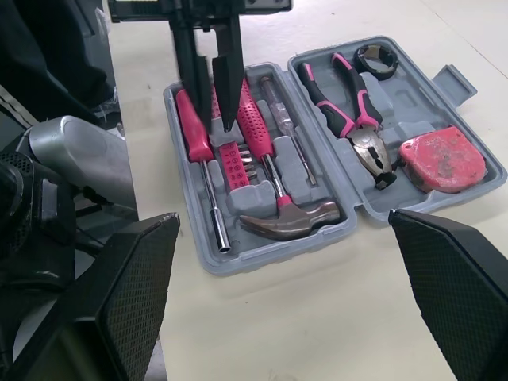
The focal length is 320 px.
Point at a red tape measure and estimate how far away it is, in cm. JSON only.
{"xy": [440, 159], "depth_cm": 25.4}
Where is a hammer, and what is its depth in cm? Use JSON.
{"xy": [292, 219], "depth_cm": 23.6}
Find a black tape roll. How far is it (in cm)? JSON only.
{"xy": [375, 58], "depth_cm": 34.0}
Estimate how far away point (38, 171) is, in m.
0.312
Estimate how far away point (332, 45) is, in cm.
33.1
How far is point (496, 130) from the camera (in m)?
0.297
